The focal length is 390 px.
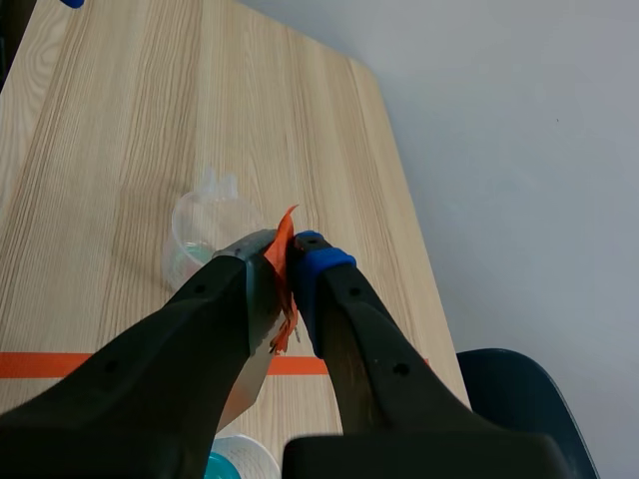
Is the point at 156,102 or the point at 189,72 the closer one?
the point at 156,102

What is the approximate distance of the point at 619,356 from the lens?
3.556 ft

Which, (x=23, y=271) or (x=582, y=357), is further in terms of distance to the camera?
(x=582, y=357)

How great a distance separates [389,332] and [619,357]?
1339mm

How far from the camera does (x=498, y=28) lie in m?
0.738

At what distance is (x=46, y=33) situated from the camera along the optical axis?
472 millimetres

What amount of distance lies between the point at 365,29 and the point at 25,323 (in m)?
0.805

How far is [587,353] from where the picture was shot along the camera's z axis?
1121mm

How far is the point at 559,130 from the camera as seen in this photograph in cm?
80.0

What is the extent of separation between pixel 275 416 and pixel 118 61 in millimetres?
487

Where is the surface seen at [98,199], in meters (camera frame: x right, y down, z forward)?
(-0.242, -0.040, 0.412)

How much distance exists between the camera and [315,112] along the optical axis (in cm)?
69.4

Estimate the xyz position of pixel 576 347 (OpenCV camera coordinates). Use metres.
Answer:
(0.733, 0.324, 1.126)

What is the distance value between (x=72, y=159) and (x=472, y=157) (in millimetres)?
800

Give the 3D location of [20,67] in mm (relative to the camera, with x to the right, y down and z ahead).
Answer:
(-341, -190, 431)

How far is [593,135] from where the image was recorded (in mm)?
778

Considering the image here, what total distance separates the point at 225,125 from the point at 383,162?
308 mm

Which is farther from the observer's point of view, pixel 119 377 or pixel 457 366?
pixel 457 366

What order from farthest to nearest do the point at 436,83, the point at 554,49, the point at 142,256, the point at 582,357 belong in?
1. the point at 582,357
2. the point at 436,83
3. the point at 554,49
4. the point at 142,256

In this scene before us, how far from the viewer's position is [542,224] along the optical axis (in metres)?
0.940

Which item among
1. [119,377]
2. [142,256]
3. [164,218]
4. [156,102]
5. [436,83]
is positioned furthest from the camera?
[436,83]

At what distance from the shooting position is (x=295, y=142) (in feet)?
2.058

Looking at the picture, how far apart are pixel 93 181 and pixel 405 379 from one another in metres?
0.450
